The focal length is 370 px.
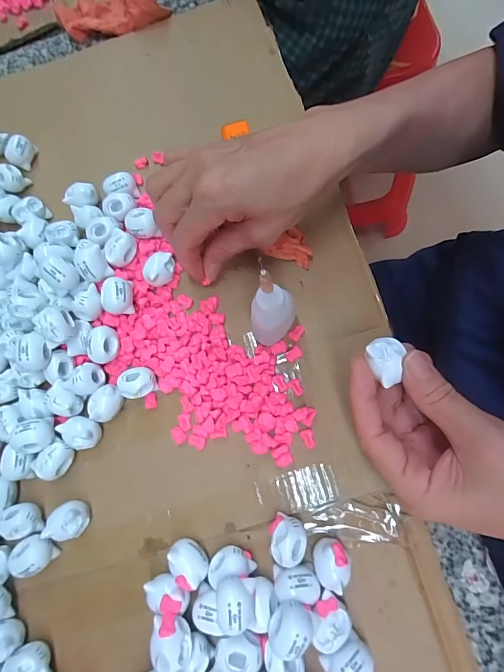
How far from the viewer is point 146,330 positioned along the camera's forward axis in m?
0.264

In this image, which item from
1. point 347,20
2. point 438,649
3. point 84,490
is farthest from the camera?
point 347,20

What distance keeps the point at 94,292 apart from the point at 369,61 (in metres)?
0.529

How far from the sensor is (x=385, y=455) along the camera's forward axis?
19.0 centimetres

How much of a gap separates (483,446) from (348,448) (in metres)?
0.084

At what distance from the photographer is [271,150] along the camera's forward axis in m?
0.213

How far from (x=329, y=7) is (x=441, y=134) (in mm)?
312

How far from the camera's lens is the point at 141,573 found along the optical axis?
0.775ft

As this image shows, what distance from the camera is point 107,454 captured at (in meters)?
0.255

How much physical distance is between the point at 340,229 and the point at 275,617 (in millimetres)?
252

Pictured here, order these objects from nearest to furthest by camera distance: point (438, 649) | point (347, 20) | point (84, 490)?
1. point (438, 649)
2. point (84, 490)
3. point (347, 20)

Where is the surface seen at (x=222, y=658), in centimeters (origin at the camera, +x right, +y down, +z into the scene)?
(-1.6, 17.9, 20.3)

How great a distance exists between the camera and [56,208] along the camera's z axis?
0.473 meters

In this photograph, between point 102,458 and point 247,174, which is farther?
point 102,458

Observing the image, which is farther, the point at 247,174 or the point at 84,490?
the point at 84,490

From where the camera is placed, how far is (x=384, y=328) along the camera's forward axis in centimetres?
25.8

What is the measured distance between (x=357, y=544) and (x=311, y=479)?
0.046 metres

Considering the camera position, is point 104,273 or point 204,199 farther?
point 104,273

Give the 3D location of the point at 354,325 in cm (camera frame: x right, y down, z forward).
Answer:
(7.3, -0.8, 26.1)

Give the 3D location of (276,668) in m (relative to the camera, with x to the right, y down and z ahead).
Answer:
(0.013, 0.180, 0.198)

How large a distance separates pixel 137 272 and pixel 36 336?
0.082 metres

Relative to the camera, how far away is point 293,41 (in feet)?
1.588

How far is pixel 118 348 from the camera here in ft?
0.851
